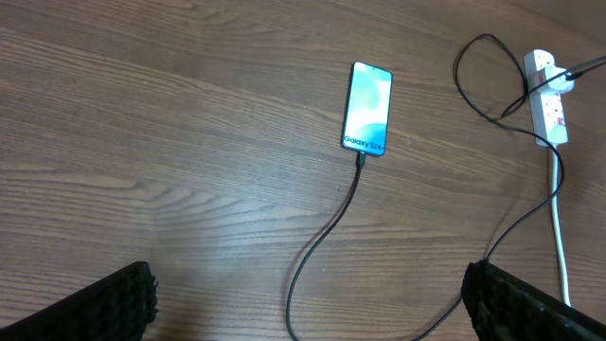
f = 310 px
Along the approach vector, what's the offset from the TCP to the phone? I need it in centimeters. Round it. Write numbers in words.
Forty-one centimetres
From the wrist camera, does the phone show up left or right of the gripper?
Right
